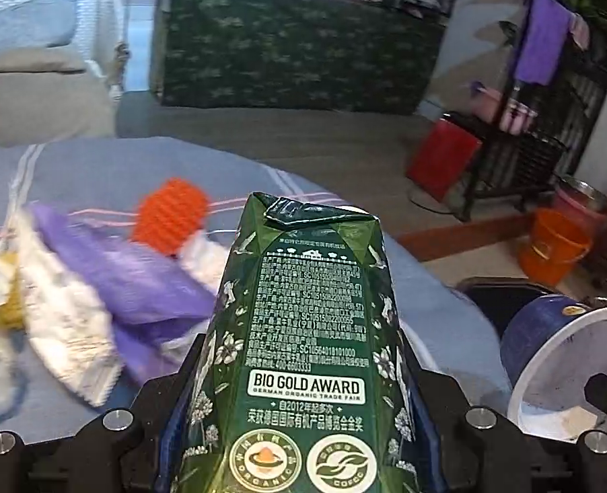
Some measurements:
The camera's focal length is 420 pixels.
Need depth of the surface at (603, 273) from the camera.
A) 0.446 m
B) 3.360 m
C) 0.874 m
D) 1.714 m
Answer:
D
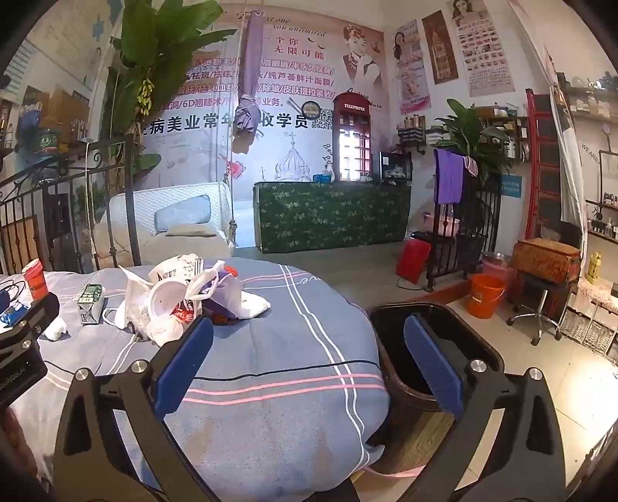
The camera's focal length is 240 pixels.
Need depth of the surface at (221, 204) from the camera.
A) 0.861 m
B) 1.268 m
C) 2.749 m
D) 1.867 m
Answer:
D
